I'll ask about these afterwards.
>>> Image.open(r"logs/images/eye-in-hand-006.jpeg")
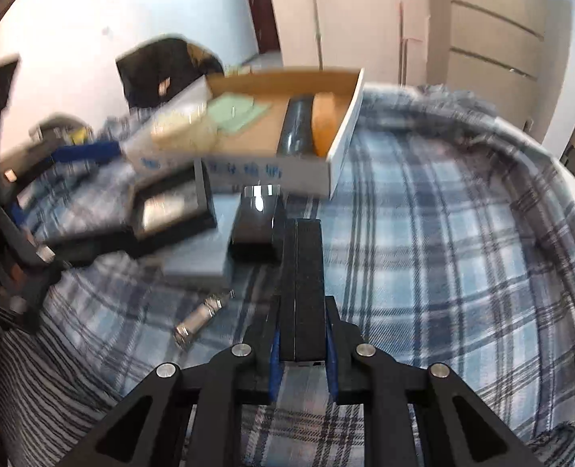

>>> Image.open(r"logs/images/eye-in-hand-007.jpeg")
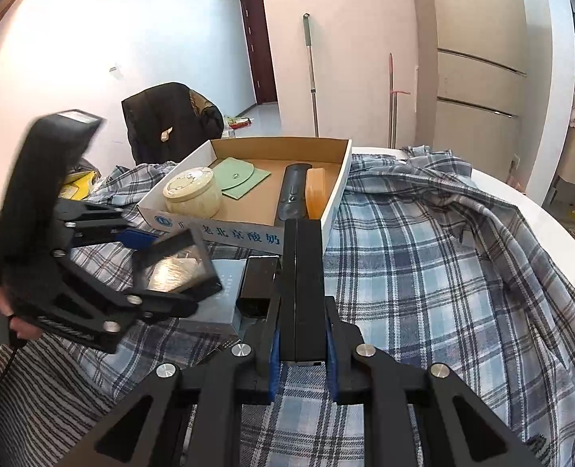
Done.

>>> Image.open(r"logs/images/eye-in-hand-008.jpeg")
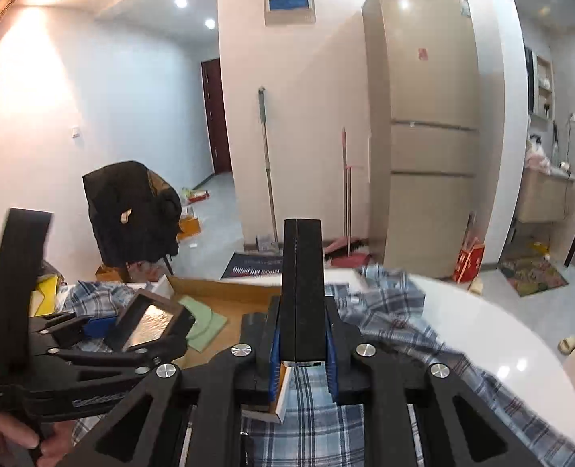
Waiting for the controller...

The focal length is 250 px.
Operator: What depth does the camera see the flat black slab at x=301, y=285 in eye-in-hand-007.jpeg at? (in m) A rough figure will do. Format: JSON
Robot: {"estimate_m": 0.11}
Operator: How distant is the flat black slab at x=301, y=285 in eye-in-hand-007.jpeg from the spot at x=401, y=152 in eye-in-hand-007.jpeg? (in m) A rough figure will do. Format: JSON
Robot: {"estimate_m": 0.38}
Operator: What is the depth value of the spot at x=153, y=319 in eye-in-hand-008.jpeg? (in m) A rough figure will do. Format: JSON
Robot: {"estimate_m": 0.18}
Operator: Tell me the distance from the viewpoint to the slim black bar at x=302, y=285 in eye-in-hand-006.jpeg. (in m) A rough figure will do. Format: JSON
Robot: {"estimate_m": 0.10}
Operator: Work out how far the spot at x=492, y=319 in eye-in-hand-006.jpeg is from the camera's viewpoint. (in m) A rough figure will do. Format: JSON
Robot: {"estimate_m": 0.11}
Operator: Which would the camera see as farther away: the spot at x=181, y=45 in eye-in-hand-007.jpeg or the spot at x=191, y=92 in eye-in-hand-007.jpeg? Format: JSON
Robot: {"estimate": "spot at x=181, y=45 in eye-in-hand-007.jpeg"}
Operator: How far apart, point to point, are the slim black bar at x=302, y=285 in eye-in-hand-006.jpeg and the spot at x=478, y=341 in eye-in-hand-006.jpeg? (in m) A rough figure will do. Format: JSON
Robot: {"estimate_m": 0.11}
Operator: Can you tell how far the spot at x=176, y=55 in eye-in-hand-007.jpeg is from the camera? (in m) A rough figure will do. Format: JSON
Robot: {"estimate_m": 1.98}
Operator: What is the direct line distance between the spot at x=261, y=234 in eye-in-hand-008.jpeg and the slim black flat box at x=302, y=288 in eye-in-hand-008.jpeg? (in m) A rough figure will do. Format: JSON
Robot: {"estimate_m": 1.78}
